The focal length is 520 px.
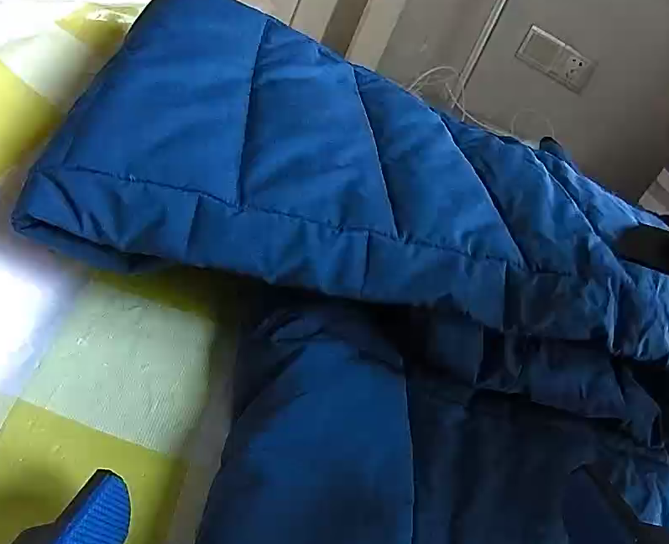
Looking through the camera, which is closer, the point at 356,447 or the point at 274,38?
the point at 356,447

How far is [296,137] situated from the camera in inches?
7.24

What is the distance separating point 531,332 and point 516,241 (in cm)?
3.4

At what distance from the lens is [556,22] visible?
99.4 cm

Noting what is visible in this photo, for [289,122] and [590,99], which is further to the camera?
[590,99]

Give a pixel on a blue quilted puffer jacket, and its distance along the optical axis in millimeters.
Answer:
(428,295), 171 millimeters

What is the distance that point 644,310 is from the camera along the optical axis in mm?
171

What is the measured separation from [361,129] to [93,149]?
10.2 centimetres

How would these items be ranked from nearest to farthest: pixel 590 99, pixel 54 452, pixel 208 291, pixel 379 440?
pixel 54 452 → pixel 379 440 → pixel 208 291 → pixel 590 99

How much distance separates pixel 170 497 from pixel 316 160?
0.120 meters

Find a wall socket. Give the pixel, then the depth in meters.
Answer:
(554, 56), 1.043 meters

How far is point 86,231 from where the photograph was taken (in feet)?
0.488

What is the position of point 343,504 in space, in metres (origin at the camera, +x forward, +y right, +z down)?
(0.136, 0.002, 0.065)

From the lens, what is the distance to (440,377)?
19.4cm

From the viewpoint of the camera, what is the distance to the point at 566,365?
7.39 inches

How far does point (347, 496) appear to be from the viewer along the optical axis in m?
0.139

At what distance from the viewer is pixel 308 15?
1.067 meters

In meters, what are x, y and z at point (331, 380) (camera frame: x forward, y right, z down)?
(0.170, -0.001, 0.036)

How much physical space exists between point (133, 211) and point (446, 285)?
103mm
